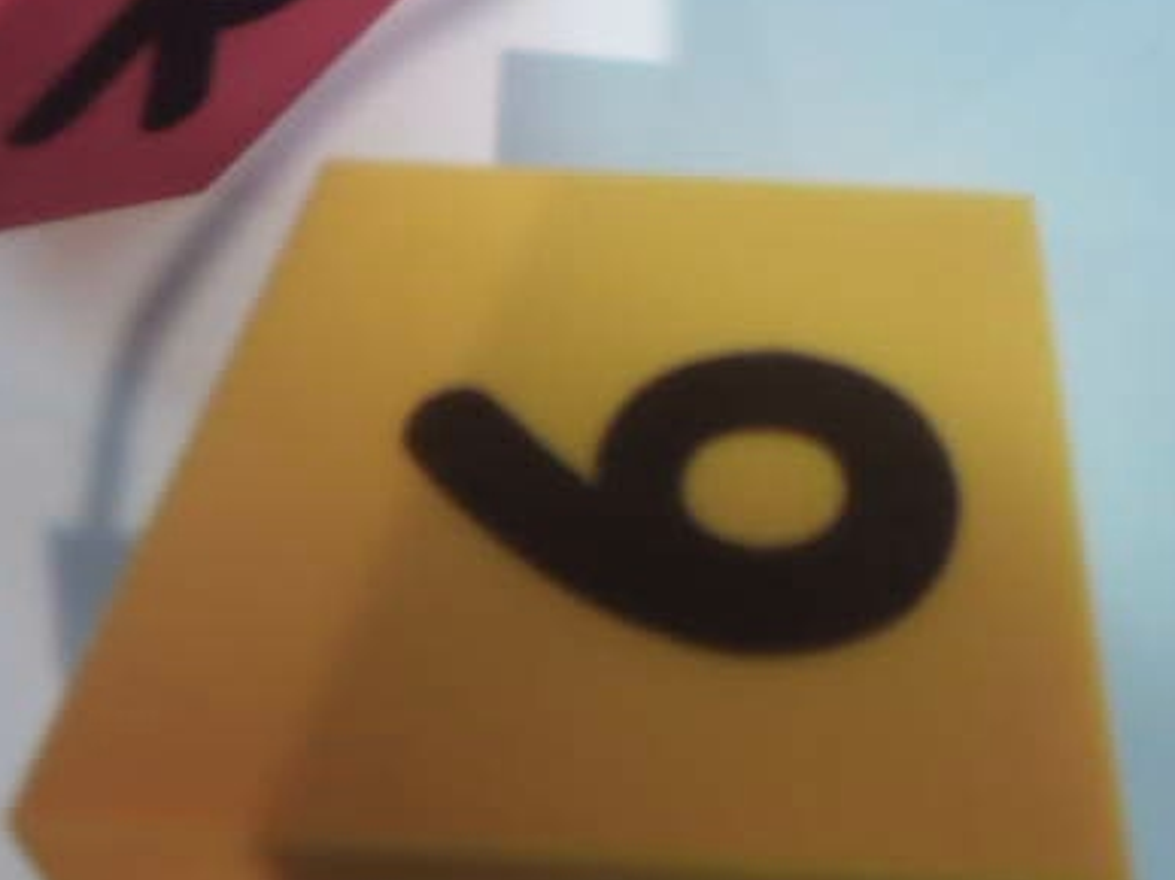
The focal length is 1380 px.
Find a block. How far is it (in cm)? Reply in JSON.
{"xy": [599, 623], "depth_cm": 6.6}
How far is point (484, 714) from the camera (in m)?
0.063
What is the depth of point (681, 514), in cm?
7.1
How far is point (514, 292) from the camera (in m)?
0.083
